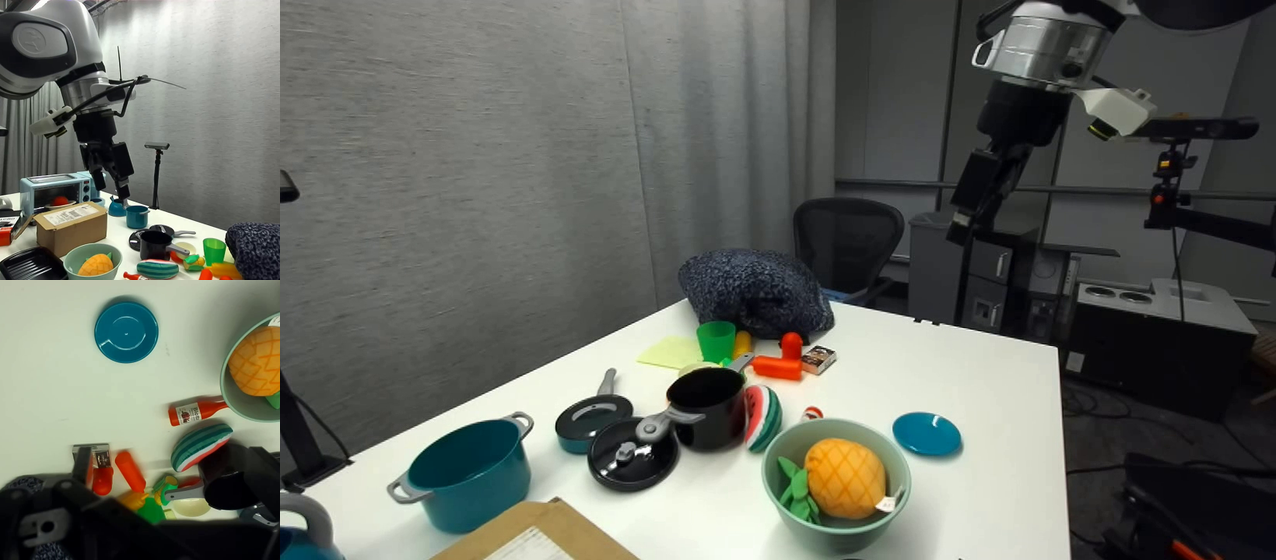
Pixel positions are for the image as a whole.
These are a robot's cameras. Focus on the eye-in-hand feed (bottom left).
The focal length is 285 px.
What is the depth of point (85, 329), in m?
0.455
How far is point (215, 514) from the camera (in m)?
0.688
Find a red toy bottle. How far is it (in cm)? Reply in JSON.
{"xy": [197, 411], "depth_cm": 49.3}
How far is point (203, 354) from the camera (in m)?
0.466
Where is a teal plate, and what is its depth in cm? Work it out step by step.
Location: (126, 333)
Endpoints: (94, 332), (158, 332)
Span in the image = 158 - 94 = 64 px
Physical span ≈ 10.0 cm
Depth = focal length · physical span / span in the image = 285 · 10.0 / 64 = 44.5 cm
